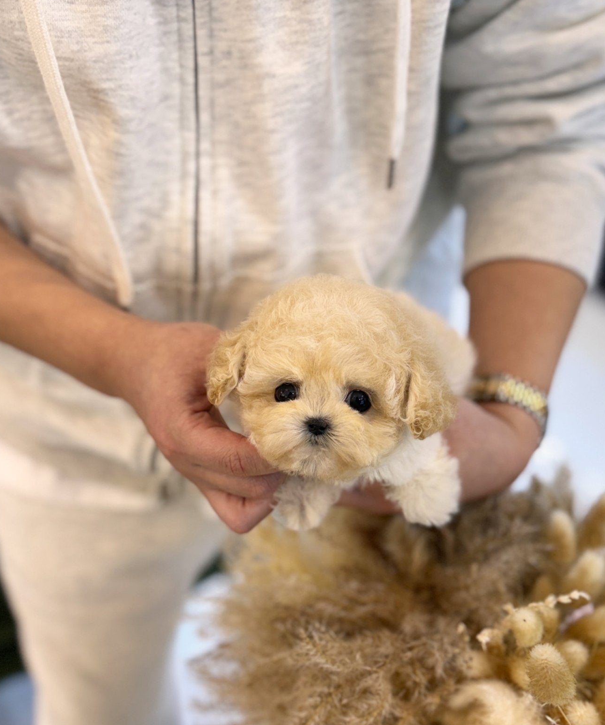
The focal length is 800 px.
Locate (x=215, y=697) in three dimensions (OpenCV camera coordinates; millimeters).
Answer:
(-76, 293, 697)

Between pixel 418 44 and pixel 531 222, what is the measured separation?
0.62 ft

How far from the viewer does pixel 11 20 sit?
0.58 meters

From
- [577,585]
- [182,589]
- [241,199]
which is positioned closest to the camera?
[577,585]

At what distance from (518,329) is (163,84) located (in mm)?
360

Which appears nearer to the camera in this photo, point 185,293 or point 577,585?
point 577,585

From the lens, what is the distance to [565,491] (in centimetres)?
69

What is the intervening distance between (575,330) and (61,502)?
72.6 inches

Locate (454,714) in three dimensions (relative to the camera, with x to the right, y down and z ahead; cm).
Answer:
(11, 26, 58)

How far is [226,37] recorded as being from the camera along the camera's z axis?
626 mm

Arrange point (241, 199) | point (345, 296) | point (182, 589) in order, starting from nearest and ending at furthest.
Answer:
point (345, 296) < point (241, 199) < point (182, 589)

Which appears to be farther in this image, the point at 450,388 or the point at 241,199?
the point at 241,199

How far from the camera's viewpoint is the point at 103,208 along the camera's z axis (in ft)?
2.11

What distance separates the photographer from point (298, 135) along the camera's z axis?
67 cm

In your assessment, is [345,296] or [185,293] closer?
[345,296]

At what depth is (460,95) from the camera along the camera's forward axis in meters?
0.78

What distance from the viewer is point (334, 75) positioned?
0.66 metres

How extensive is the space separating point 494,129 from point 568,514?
14.2 inches

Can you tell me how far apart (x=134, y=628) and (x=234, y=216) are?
1.74ft

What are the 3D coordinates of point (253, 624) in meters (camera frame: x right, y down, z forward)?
(-0.04, 0.22, 0.66)

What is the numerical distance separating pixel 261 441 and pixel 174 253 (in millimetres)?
288

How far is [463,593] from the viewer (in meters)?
0.62

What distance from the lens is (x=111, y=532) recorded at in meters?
0.86
